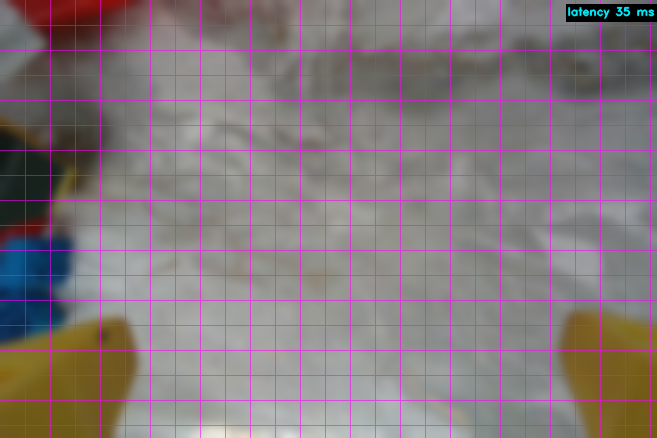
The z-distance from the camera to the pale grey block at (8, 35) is 234 mm.
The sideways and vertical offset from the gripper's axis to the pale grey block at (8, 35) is 183 mm left and 39 mm up.
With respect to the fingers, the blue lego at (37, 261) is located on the left.
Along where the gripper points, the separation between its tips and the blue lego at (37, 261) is 159 mm.
